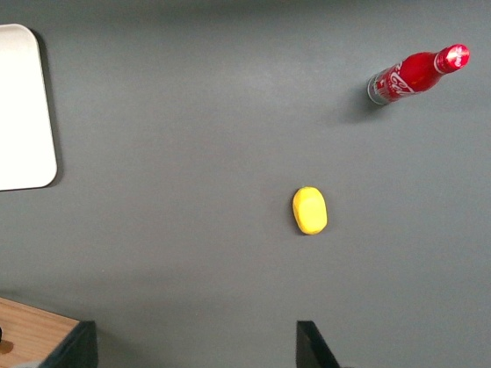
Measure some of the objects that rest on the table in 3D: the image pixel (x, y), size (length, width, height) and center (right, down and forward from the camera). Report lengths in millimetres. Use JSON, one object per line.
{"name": "red bottle", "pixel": [419, 72], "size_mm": [45, 42, 184], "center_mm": [216, -143, 501]}
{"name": "yellow oval object", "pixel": [309, 209], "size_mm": [78, 52, 38], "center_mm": [105, 44, 581]}

